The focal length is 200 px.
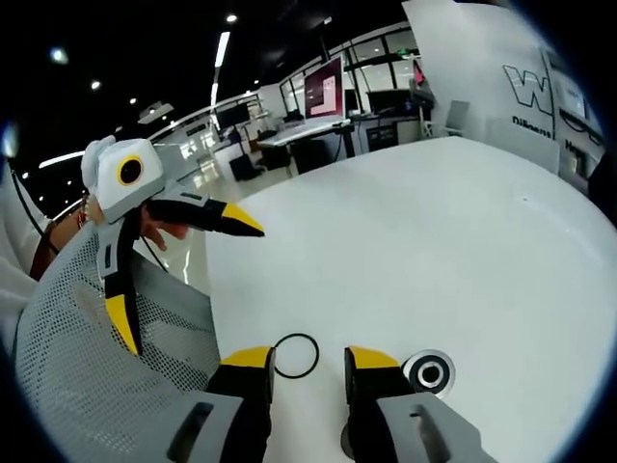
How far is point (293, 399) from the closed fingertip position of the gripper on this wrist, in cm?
5.9

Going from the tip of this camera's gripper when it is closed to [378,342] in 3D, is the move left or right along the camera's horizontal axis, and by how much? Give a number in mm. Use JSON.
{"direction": "right", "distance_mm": 53}

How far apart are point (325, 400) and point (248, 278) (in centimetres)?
17.5

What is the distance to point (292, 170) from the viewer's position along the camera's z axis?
317.1cm

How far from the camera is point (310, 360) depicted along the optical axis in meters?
0.153

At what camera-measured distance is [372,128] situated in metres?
1.759

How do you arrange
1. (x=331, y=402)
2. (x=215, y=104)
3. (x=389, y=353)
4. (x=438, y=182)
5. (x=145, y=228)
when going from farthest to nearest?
(x=215, y=104) > (x=438, y=182) > (x=145, y=228) > (x=389, y=353) > (x=331, y=402)

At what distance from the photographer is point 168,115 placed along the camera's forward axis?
130.34 inches

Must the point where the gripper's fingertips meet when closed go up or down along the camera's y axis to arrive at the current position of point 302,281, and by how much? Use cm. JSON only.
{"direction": "up", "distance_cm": 2.5}

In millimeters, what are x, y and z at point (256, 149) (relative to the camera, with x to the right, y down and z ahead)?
(-1060, -1957, 3606)

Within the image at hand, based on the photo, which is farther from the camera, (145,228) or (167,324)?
(145,228)

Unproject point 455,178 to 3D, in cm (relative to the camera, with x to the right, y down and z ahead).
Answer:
(32.6, -15.7, 35.4)

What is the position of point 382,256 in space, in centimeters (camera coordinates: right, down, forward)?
(8.4, 0.9, 23.0)

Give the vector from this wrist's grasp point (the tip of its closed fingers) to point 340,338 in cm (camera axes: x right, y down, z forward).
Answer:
(2.2, 1.6, 3.9)

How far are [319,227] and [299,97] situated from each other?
5308mm

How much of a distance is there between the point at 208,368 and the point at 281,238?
0.677 ft

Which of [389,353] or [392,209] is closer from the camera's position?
[389,353]

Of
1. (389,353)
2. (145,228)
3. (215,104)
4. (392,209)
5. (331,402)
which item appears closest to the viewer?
(331,402)

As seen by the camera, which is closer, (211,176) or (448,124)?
(448,124)

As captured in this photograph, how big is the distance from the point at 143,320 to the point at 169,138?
18.953 ft

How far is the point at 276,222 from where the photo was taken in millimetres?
348

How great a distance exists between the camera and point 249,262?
0.907ft

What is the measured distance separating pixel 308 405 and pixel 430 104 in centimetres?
263.0

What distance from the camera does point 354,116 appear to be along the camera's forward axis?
202.7 cm

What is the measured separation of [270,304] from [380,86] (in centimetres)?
410.8

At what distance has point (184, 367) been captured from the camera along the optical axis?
0.150m

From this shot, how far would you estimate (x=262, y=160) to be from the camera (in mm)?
3542
